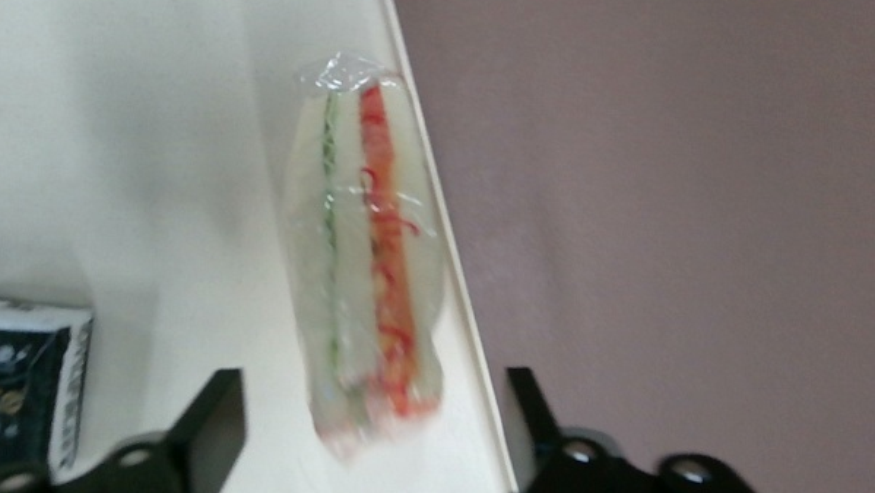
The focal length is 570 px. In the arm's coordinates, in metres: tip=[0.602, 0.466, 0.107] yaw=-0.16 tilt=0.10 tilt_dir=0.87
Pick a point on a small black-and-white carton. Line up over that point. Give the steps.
Small black-and-white carton: pixel (13, 386)
Spot straight below the gripper: (380, 350)
Error right in the picture ~ -0.149 m
Error up in the picture ~ -0.026 m
Picture right, in the arm's axes = (cos(yaw), sin(yaw)) = (cos(-0.16), sin(-0.16)) = (0.987, -0.159)
Picture up, in the arm's axes = (-sin(yaw), cos(yaw)) = (0.159, 0.987)
Move = error right * picture right + error up * picture up = -0.149 * (0.987, -0.159) + (-0.026) * (0.159, 0.987) = (-0.151, -0.002) m
Target = tip + move = (0.602, 0.466) + (-0.151, -0.002) = (0.451, 0.464) m
Distance to move = sqrt((-0.151)**2 + (-0.002)**2) = 0.151 m
Already lined up (within 0.02 m)? 0.151 >= 0.02, so no
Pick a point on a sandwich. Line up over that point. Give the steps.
Sandwich: pixel (364, 262)
Spot straight below the gripper: (380, 350)
Error right in the picture ~ -0.004 m
Error up in the picture ~ 0.028 m
Picture right, in the arm's axes = (cos(yaw), sin(yaw)) = (cos(-0.16), sin(-0.16)) = (0.987, -0.159)
Picture up, in the arm's axes = (-sin(yaw), cos(yaw)) = (0.159, 0.987)
Move = error right * picture right + error up * picture up = -0.004 * (0.987, -0.159) + 0.028 * (0.159, 0.987) = (0.001, 0.028) m
Target = tip + move = (0.602, 0.466) + (0.001, 0.028) = (0.603, 0.494) m
Distance to move = sqrt(0.001**2 + 0.028**2) = 0.028 m
Already lined up (within 0.02 m)? 0.028 >= 0.02, so no
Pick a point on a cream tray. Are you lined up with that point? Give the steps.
Cream tray: pixel (132, 57)
Spot straight below the gripper: (380, 350)
Error right in the picture ~ -0.109 m
Error up in the picture ~ 0.110 m
Picture right, in the arm's axes = (cos(yaw), sin(yaw)) = (cos(-0.16), sin(-0.16)) = (0.987, -0.159)
Picture up, in the arm's axes = (-sin(yaw), cos(yaw)) = (0.159, 0.987)
Move = error right * picture right + error up * picture up = -0.109 * (0.987, -0.159) + 0.110 * (0.159, 0.987) = (-0.090, 0.126) m
Target = tip + move = (0.602, 0.466) + (-0.090, 0.126) = (0.512, 0.592) m
Distance to move = sqrt((-0.090)**2 + 0.126**2) = 0.155 m
Lined up (within 0.02 m)? 0.155 >= 0.02, so no
